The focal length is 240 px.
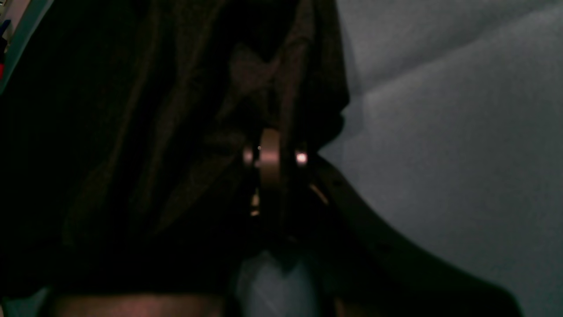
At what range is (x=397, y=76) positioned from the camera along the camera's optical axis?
107 mm

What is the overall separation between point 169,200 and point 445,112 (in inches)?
5.41

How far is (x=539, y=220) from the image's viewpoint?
8.0cm

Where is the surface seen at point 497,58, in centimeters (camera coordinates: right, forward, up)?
(8.2, 9.1, 3.9)

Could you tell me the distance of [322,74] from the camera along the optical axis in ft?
0.34

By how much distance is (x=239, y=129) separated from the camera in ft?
0.40

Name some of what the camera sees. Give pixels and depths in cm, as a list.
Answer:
- black T-shirt (185, 132): 12.9 cm

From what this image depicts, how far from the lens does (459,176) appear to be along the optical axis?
0.09 m

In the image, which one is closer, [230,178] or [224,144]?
[230,178]

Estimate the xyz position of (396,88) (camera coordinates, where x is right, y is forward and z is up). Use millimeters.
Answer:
(50, 107, 31)

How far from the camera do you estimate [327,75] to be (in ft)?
0.34

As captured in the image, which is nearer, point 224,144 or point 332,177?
point 332,177

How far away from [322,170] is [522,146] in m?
0.07

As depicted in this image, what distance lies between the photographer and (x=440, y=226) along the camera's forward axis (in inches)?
3.69

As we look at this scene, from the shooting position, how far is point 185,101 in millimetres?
127

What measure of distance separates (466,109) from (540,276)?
62 millimetres

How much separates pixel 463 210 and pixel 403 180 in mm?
23
